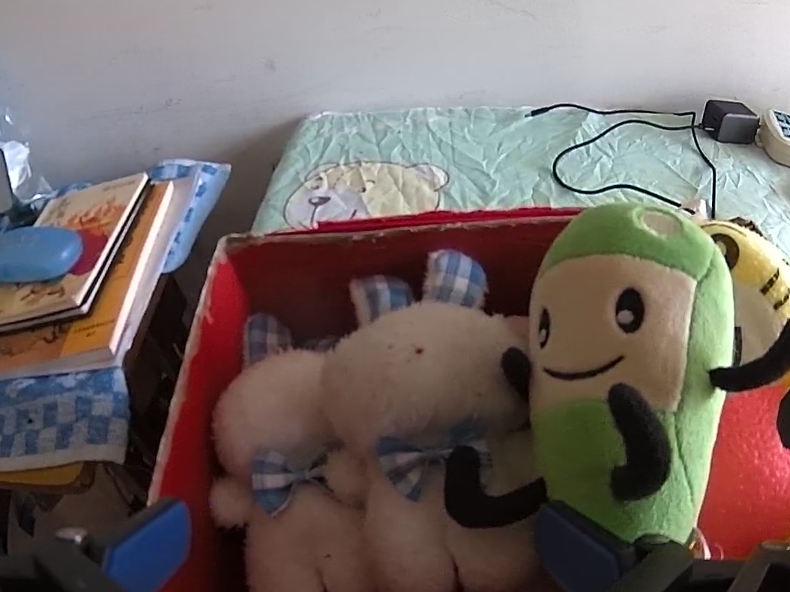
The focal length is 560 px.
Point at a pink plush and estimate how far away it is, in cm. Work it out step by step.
Pixel: (414, 387)
Edges: (346, 445), (520, 427)
Size in the image = sqrt((520 - 346)**2 + (445 - 427)**2) = 175 px
Actual size ~ 6.4 cm
Depth = focal length * actual size / size in the image = 560 * 6.4 / 175 = 20.5 cm
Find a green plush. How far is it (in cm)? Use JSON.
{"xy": [613, 396], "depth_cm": 13.0}
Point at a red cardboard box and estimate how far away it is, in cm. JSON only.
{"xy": [297, 278], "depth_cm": 29.3}
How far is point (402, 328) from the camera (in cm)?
19.8
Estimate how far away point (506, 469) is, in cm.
18.9
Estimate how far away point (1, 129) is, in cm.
59.6
